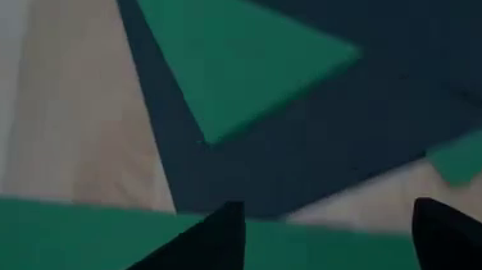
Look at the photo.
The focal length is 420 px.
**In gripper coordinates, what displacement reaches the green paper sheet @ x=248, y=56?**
Left 0.027 m, up 0.029 m, forward 0.090 m.

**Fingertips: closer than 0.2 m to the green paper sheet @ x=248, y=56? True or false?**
True.

